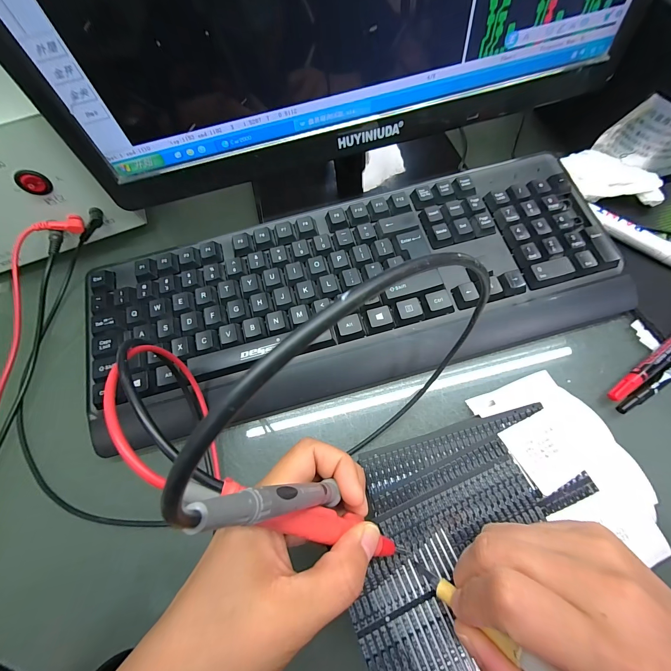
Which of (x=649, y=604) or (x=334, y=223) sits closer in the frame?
(x=649, y=604)

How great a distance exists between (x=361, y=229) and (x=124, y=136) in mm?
190

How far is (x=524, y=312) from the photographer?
0.236 metres

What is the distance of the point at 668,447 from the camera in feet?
0.692

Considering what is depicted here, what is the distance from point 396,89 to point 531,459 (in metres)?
0.286

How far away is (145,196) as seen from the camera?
253mm

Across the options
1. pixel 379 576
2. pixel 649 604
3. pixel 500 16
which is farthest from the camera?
pixel 500 16

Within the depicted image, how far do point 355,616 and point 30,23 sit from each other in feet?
1.250

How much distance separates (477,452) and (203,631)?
0.563 ft

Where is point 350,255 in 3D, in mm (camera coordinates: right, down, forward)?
(13, -67, 246)

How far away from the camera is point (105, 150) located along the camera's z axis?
22.2cm

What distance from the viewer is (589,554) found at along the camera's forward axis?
133mm

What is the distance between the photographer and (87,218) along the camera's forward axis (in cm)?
29.2

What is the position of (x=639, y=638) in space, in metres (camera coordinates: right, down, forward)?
(0.111, 0.111, 0.108)

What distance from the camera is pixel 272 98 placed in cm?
44.2

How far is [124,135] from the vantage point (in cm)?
21.7

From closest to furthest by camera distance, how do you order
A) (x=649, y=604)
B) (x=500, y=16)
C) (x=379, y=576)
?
(x=649, y=604)
(x=379, y=576)
(x=500, y=16)

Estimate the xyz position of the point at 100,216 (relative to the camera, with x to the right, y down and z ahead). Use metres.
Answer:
(-0.229, -0.116, 0.287)

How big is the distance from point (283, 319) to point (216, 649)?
18.0 cm

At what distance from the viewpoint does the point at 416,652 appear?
159mm

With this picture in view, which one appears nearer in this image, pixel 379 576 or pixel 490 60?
pixel 379 576

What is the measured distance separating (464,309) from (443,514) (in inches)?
5.73

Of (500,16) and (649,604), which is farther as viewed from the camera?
(500,16)
